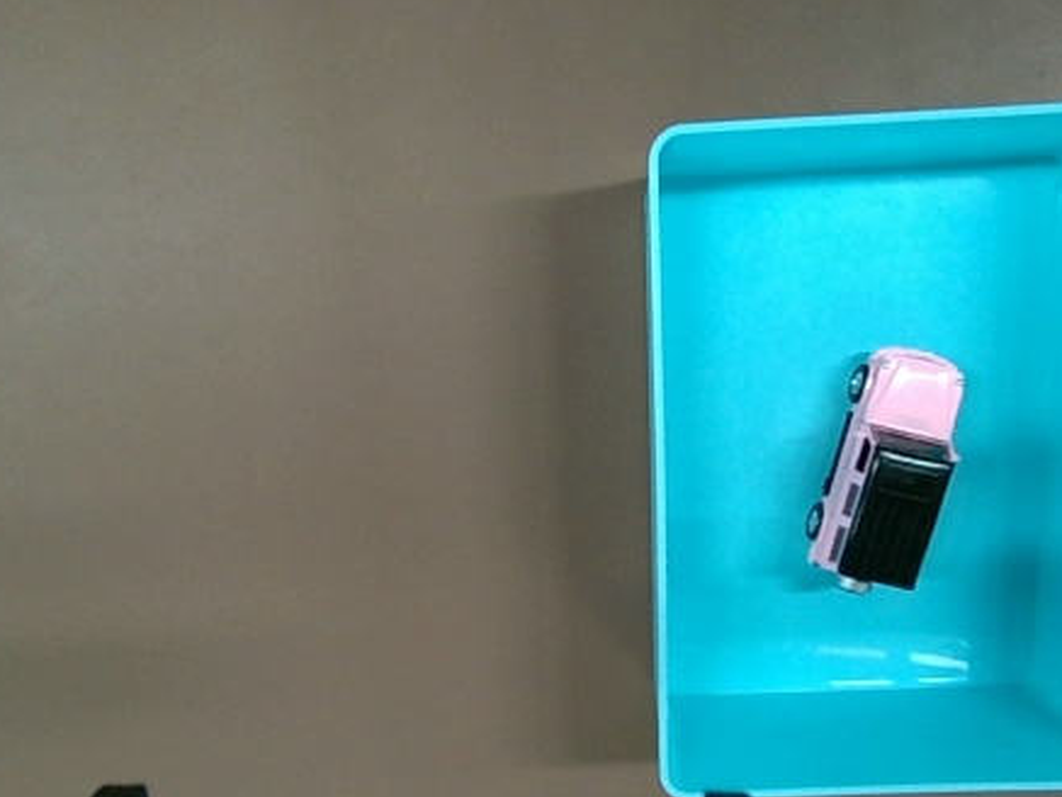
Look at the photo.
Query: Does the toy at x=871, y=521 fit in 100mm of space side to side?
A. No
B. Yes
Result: B
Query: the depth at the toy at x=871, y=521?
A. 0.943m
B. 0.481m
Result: B
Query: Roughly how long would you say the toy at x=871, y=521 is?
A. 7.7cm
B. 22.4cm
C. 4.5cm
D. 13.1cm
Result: D
